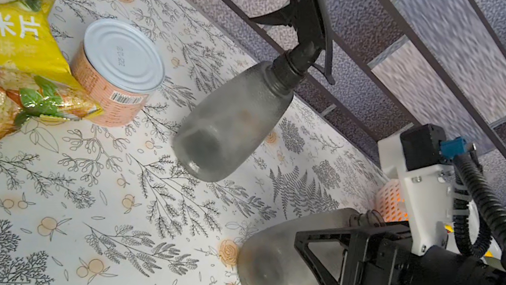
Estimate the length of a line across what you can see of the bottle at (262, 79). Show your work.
Physical span ≈ 20.1 cm
Edges: (178, 161), (327, 17)
Span in the image = √((327 − 178)² + (161 − 17)²) = 207 px
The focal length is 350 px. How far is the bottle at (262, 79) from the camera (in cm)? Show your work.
Depth = focal length × physical span / span in the image = 350 × 20.1 / 207 = 34.0 cm
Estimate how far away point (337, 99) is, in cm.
69.5
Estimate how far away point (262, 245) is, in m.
0.370
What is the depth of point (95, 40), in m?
0.299
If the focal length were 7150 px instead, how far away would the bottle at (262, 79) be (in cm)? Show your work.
Depth = focal length × physical span / span in the image = 7150 × 20.1 / 207 = 694.3 cm
